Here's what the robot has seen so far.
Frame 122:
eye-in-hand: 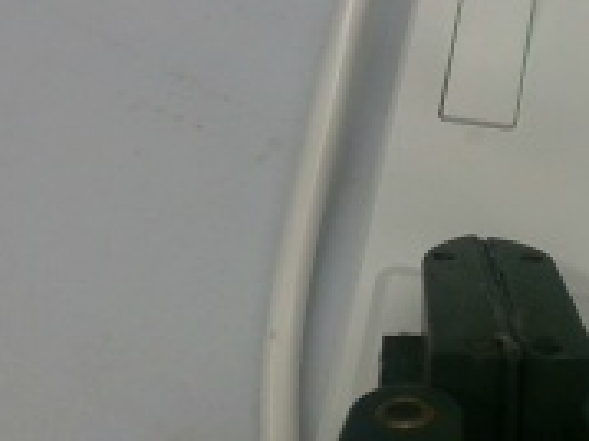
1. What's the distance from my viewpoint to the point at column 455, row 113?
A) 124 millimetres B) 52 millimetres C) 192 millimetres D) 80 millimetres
A
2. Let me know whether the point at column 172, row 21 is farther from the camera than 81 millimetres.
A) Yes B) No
A
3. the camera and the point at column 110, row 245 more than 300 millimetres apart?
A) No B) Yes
A
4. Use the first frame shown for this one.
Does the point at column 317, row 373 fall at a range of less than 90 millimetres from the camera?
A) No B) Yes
A
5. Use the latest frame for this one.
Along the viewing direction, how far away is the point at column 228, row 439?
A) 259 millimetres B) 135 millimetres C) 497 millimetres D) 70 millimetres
B
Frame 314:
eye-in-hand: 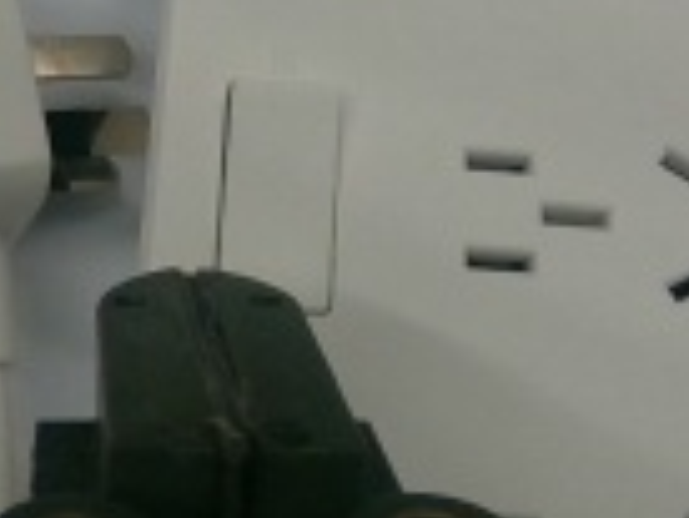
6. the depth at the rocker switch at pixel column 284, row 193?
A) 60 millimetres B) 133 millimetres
B
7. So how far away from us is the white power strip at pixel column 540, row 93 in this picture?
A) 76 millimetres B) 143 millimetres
B
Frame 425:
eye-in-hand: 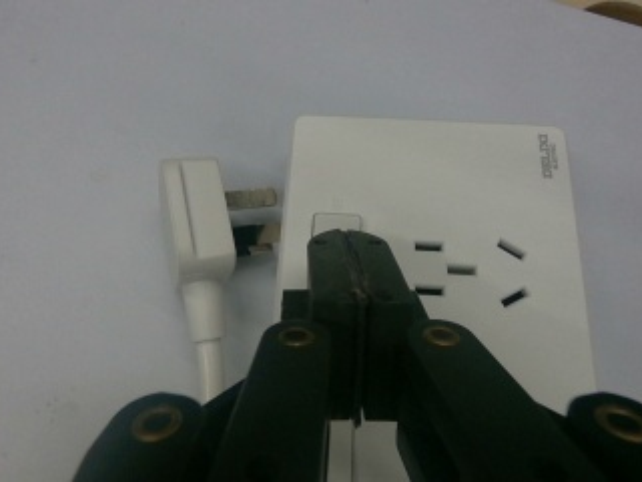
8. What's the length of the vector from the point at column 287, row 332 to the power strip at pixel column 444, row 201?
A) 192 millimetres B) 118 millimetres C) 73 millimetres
C
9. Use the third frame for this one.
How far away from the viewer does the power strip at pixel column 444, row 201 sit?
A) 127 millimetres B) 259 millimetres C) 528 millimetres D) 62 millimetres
A
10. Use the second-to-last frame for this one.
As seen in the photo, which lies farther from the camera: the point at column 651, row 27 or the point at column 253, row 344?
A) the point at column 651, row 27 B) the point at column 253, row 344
A
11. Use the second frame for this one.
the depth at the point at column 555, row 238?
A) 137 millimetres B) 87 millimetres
A
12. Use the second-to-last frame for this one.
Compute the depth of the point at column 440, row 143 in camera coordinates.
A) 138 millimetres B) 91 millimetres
A
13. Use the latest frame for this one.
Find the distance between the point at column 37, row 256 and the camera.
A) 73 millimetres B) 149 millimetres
B
